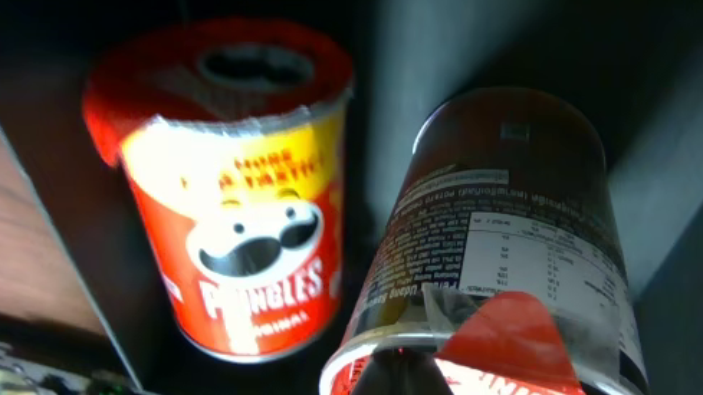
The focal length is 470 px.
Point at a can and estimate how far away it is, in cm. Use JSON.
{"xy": [214, 102], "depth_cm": 11.6}
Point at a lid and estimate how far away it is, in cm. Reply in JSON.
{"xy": [240, 71], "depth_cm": 13.3}
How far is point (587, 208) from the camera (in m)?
0.12
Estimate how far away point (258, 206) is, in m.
0.13
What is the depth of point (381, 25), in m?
0.15
